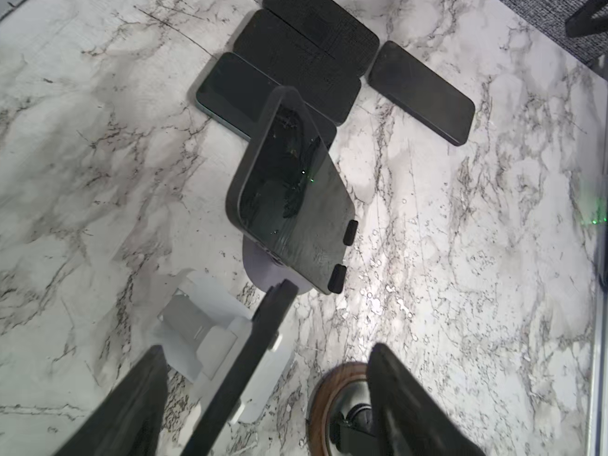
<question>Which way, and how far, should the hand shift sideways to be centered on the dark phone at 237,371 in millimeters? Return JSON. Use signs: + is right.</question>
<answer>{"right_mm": -9}</answer>
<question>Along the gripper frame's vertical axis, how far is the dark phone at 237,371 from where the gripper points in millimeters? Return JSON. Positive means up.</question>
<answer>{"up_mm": -14}</answer>
